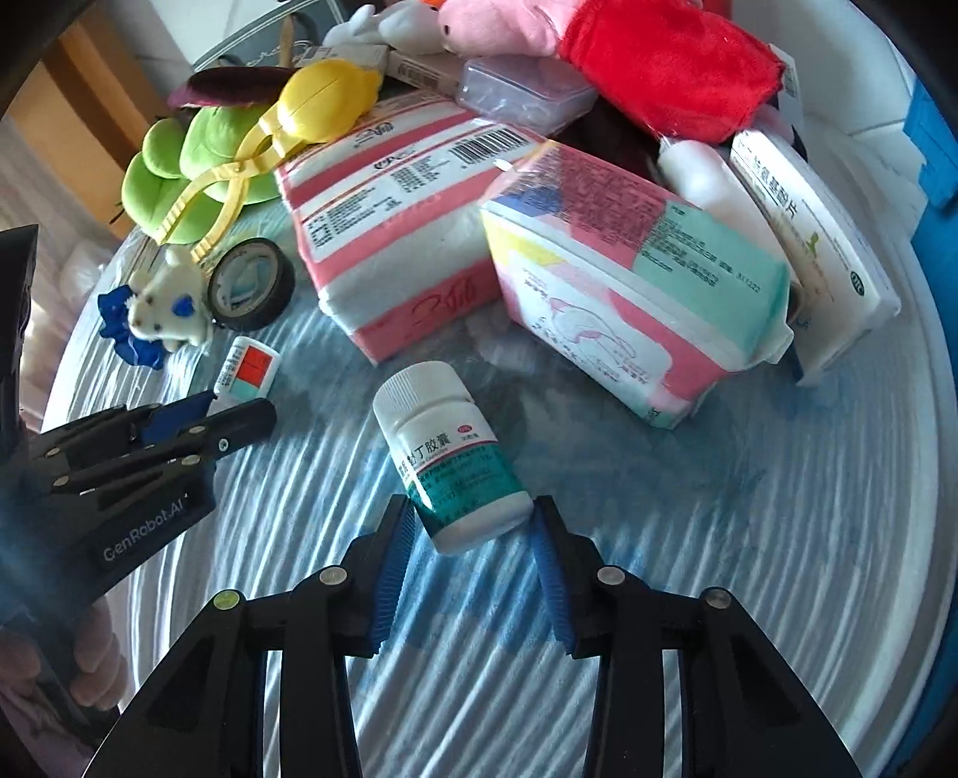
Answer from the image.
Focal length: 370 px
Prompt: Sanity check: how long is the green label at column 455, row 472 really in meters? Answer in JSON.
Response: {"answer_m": 0.030}

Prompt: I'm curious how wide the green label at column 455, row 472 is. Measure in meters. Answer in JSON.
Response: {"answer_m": 0.017}

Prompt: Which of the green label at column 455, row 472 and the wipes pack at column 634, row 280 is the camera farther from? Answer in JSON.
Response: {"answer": "green label"}

